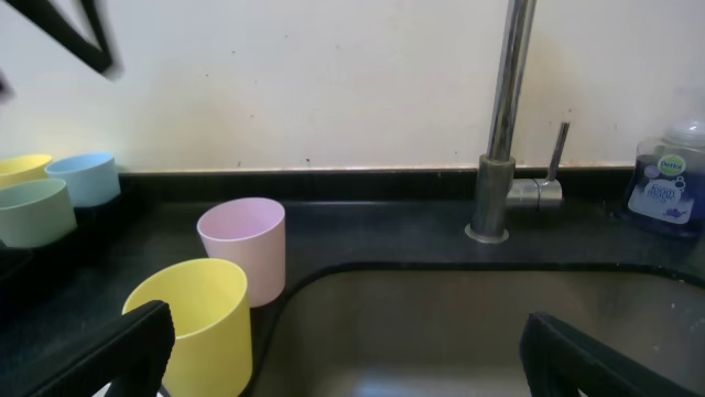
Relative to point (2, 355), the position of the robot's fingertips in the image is higher.
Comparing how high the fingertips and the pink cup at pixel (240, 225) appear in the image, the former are lower.
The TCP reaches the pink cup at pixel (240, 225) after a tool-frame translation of 11.0 cm left, 11.1 cm down and 22.0 cm forward.
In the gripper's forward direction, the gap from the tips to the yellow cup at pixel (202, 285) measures 12.8 cm.
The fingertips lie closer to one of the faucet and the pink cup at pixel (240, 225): the pink cup.
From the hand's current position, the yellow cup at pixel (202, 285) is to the left.
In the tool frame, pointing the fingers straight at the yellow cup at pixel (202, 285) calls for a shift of 11.2 cm left and 10.5 cm down.
